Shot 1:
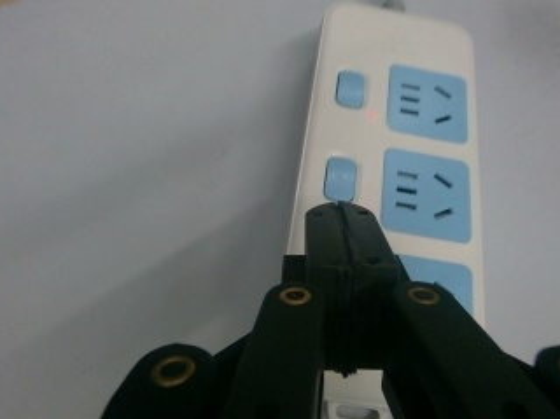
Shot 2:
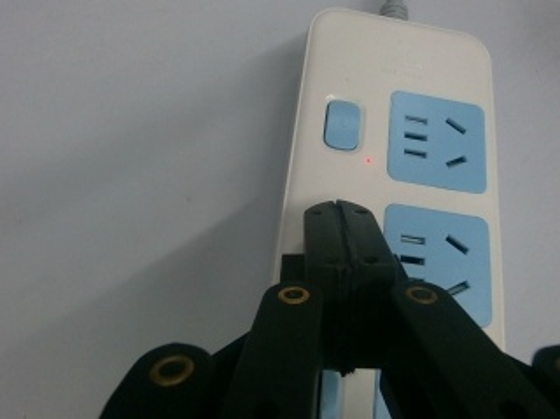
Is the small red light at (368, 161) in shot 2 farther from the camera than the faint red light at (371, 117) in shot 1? No.
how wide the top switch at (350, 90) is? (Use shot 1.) 0.5 inches.
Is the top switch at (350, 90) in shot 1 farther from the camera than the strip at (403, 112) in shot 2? Yes.
